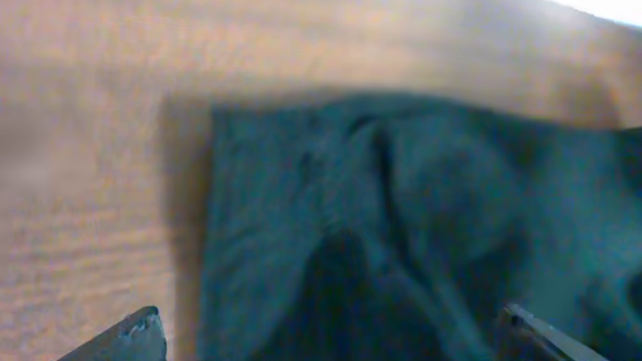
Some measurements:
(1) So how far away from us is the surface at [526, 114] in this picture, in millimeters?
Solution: 379 millimeters
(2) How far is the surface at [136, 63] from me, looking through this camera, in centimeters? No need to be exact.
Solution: 20 centimeters
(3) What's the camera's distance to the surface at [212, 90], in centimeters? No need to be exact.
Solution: 22 centimeters
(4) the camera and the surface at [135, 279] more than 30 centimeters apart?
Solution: no
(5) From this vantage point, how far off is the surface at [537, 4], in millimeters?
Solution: 479 millimeters
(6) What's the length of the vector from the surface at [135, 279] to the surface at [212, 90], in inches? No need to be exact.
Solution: 4 inches
